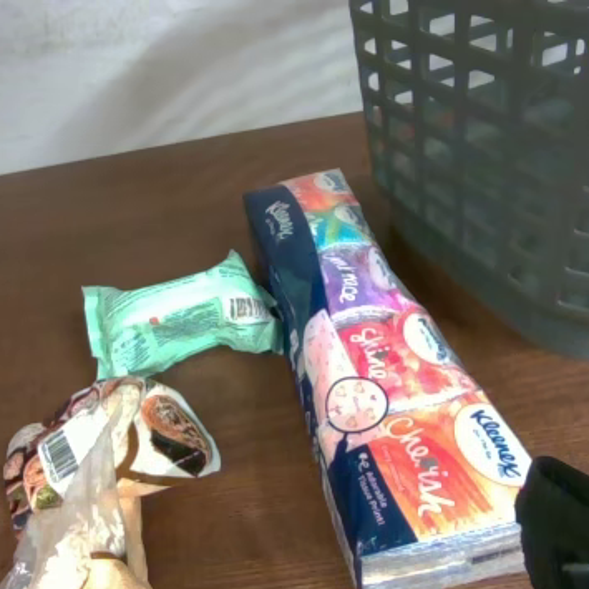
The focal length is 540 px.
Suppose a fan blew on the teal pack seen at (161, 322) from the side that faces away from the centre of the picture. Which way would it get pushed, left or right?
[a] right [b] left
a
Would a gripper nudging the teal pack seen at (161, 322) straight to the image's vertical midline push it left or right?
[a] right [b] left
a
